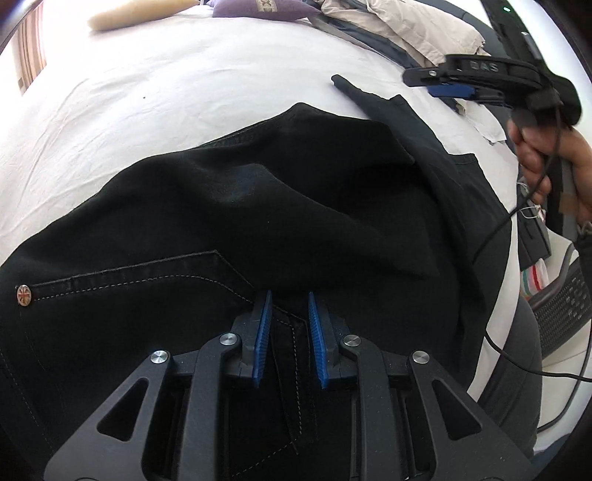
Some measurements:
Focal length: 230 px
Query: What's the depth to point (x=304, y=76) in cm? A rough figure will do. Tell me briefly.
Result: The camera is separated from point (x=304, y=76) by 29 cm.
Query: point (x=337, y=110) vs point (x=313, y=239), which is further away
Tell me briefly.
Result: Between point (x=337, y=110) and point (x=313, y=239), the greater distance from the camera belongs to point (x=337, y=110).
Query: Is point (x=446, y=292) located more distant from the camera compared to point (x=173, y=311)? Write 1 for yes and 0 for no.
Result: 1
